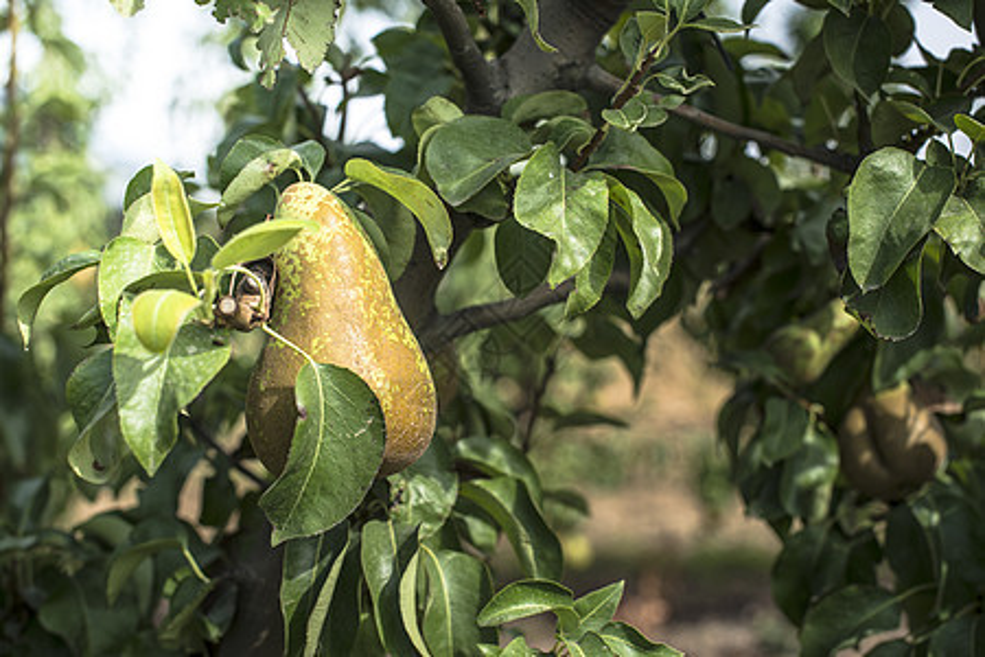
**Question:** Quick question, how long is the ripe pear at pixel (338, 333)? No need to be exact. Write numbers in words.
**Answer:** twelve centimetres

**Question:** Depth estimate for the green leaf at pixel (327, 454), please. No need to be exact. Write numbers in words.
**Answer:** fifty-nine centimetres

